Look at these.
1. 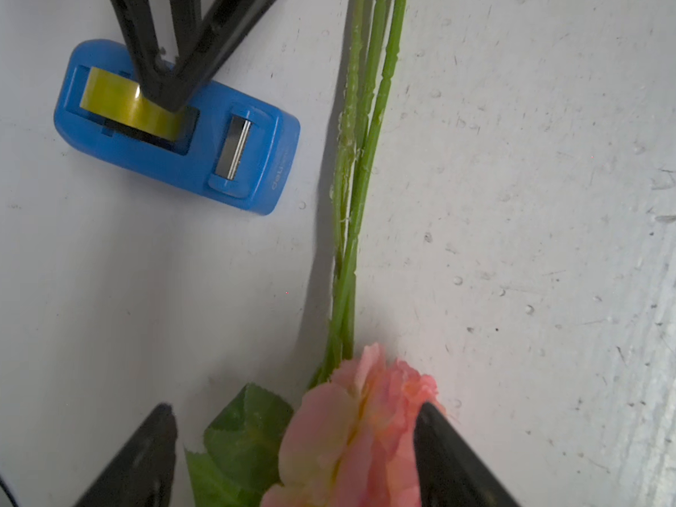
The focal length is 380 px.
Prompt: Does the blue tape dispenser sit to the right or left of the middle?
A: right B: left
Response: B

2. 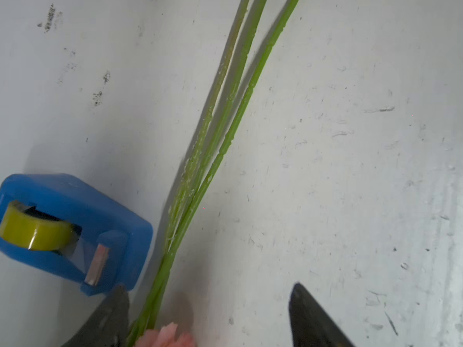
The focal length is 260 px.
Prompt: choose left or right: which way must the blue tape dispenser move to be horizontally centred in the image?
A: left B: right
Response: B

